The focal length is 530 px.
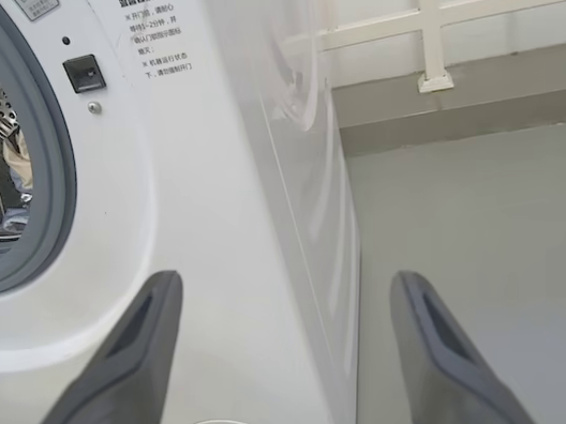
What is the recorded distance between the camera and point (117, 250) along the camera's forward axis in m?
0.398

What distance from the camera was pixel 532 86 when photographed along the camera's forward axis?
104.1 cm

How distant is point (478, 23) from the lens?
3.619 feet

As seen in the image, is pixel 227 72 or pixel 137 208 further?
pixel 137 208

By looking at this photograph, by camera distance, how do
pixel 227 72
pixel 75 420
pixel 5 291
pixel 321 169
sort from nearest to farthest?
1. pixel 75 420
2. pixel 227 72
3. pixel 5 291
4. pixel 321 169

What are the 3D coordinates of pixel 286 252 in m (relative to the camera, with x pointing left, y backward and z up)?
(-0.003, -0.371, -0.029)

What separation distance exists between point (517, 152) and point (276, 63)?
740 mm

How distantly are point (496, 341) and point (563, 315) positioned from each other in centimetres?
8.8

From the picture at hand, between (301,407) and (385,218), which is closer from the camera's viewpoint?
(301,407)

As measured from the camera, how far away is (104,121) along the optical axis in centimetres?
33.6

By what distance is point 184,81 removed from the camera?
0.295 meters

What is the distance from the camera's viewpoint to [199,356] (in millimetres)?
430

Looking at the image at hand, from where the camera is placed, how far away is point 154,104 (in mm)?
304

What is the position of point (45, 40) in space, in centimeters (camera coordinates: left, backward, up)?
(14.2, -30.8, 10.3)

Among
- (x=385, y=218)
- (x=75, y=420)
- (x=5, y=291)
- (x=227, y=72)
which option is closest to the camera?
(x=75, y=420)

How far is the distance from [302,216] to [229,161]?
0.390 feet

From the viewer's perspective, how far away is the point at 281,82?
39.6 centimetres

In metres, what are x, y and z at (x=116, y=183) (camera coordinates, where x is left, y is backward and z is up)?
(0.116, -0.363, 0.019)

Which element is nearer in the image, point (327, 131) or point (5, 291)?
point (5, 291)

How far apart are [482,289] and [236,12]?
1.794ft

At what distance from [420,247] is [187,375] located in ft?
1.576

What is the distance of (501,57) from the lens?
1.157 metres

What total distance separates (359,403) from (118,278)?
0.332 metres
